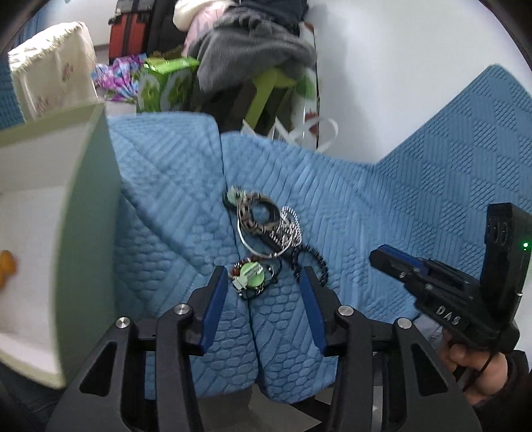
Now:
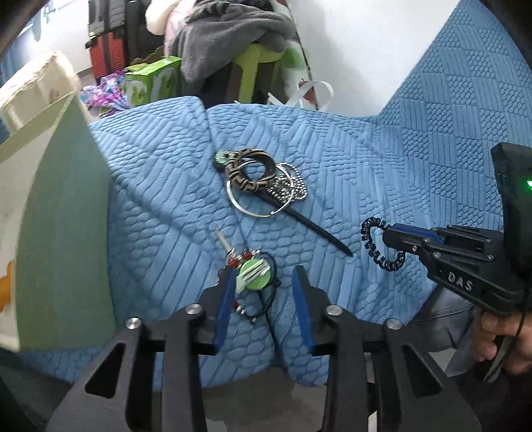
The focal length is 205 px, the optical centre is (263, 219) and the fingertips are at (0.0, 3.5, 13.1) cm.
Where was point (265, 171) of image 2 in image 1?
[270, 217]
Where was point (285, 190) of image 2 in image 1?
[285, 237]
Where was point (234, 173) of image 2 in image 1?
[246, 218]
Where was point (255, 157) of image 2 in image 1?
[262, 203]
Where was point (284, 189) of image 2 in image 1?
[284, 236]
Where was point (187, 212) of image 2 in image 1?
[195, 244]
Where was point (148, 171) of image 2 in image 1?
[159, 193]
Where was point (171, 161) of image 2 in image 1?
[183, 187]
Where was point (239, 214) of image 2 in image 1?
[242, 253]
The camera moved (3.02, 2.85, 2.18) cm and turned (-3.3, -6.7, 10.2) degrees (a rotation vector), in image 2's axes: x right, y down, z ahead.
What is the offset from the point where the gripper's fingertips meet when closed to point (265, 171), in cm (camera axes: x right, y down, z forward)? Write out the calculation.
In image 1: (270, 217)
Lens distortion: small
With the camera's turn undone = (270, 217) rotated by (3.3, 6.7, -10.2) degrees = (293, 202)
Parallax in y = 202 - 171 = 31 px
Pixels from centre = 202 - 219 = -17 px
Depth = (focal length * move down - pixels from centre * move ahead) / parallax = (205 * 2.85 - (-17) * 2.18) / 31 = (584.25 - (-37.06)) / 31 = 621.31 / 31 = 20.0 cm
Right of the camera = (x - centre x) * depth / focal length = (265 - 263) * 20.0 / 205 = 0.2 cm
Down from the camera = (y - centre y) * depth / focal length = (171 - 219) * 20.0 / 205 = -4.7 cm
Offset = (right, down, depth) - fingertips = (0.2, -4.7, 20.0) - (0.0, 3.5, 13.1) = (0.2, -8.2, 6.9) cm
Between the fingers? no
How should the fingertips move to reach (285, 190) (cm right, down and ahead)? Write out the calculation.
In image 1: (285, 237)
Lens distortion: small
With the camera's turn undone = (285, 237) rotated by (3.3, 6.7, -10.2) degrees = (311, 219)
Parallax in y = 219 - 190 = 29 px
Pixels from centre = 219 - 219 = 0 px
Depth = (focal length * move down - pixels from centre * move ahead) / parallax = (205 * 2.85 - 0 * 2.18) / 29 = (584.25 - 0) / 29 = 584.25 / 29 = 20.1 cm
Right of the camera = (x - centre x) * depth / focal length = (285 - 263) * 20.1 / 205 = 2.2 cm
Down from the camera = (y - centre y) * depth / focal length = (190 - 219) * 20.1 / 205 = -2.8 cm
Offset = (right, down, depth) - fingertips = (2.2, -2.8, 20.1) - (0.0, 3.5, 13.1) = (2.2, -6.3, 7.0) cm
Between the fingers? no
